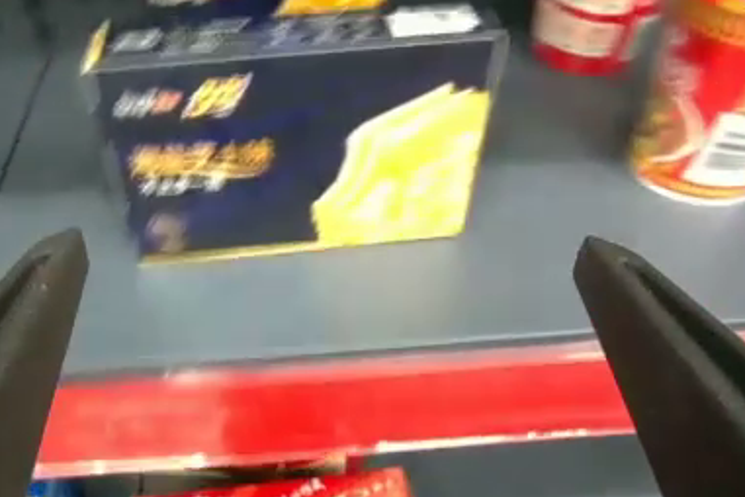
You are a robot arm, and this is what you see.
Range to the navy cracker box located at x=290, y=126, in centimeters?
28.3 cm from the camera.
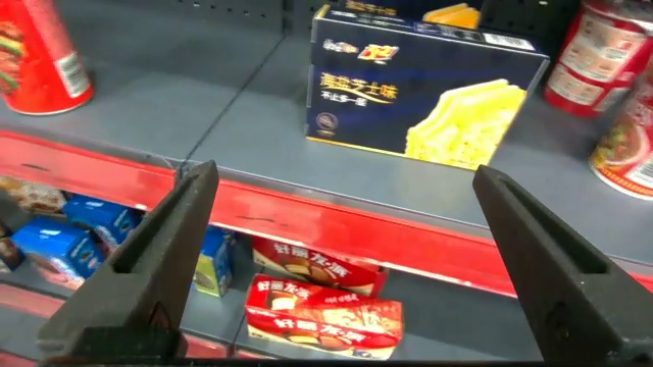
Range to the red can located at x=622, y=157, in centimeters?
28.9 cm from the camera.
